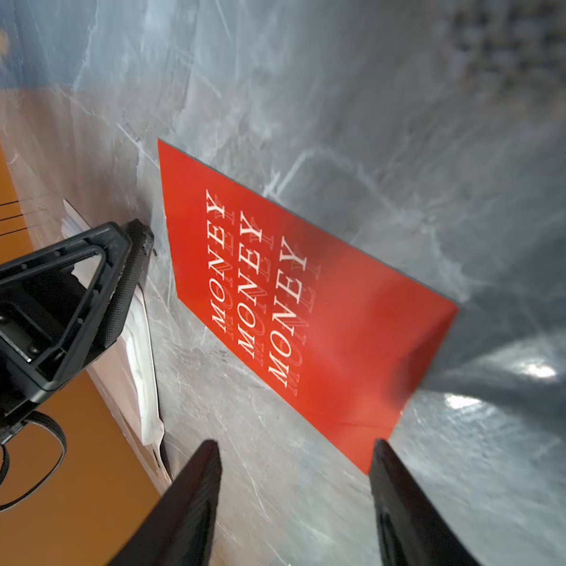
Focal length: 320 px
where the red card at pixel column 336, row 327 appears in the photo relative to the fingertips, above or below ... Above.
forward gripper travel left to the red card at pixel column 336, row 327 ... 3 cm.
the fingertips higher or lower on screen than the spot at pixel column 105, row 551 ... Higher.
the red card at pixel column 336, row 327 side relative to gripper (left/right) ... Right.
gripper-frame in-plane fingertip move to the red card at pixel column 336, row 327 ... Right by 1 cm, then up by 2 cm.
